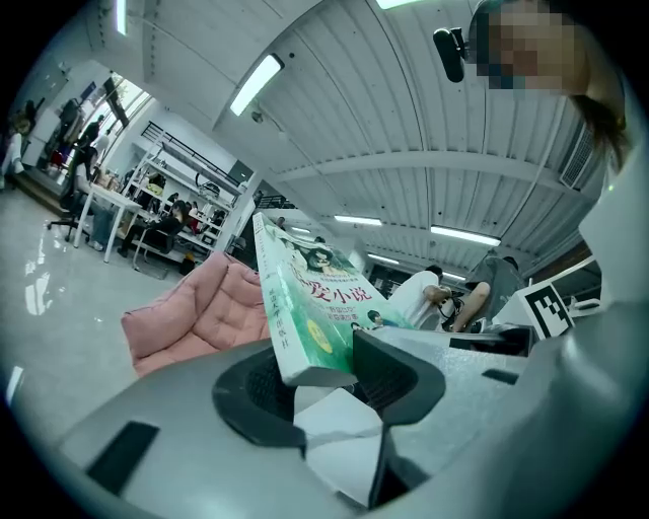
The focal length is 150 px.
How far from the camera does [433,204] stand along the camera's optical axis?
2.330 meters

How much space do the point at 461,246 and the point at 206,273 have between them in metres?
4.641

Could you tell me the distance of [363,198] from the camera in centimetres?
322.1

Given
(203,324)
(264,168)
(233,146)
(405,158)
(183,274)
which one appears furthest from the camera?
(264,168)

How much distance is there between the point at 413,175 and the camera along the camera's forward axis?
6.562 feet

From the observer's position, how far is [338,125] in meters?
1.722

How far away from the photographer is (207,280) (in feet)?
2.394

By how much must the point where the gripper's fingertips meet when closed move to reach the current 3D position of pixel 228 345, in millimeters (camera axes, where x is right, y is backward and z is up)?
(-504, -553, -412)

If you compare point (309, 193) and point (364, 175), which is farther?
point (309, 193)

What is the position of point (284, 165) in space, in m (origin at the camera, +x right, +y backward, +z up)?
(-0.897, -3.182, 2.107)

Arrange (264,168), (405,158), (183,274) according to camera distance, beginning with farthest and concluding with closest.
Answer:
(264,168)
(183,274)
(405,158)

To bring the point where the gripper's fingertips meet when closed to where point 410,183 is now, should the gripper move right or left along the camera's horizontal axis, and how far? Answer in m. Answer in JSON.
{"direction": "right", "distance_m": 1.426}

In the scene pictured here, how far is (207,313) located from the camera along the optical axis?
0.690 meters

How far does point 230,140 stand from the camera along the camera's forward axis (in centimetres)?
261.2

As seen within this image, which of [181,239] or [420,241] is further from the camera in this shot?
[420,241]

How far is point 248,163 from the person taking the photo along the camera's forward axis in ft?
10.111

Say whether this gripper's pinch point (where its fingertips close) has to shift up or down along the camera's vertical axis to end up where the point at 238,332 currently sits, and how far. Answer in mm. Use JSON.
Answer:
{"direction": "down", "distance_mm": 368}

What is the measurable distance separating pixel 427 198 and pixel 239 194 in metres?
3.700

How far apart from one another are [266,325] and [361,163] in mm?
2432

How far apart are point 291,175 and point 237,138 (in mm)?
1503

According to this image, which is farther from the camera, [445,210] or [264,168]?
[264,168]

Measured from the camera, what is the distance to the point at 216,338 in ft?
2.130

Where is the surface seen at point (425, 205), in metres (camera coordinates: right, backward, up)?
(1.904, -2.475, 0.963)

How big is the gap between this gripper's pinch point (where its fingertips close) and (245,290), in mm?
895

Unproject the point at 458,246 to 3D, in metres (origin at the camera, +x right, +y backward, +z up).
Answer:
(3.367, -3.076, 0.247)

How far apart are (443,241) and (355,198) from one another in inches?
96.88

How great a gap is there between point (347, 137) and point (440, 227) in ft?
6.908
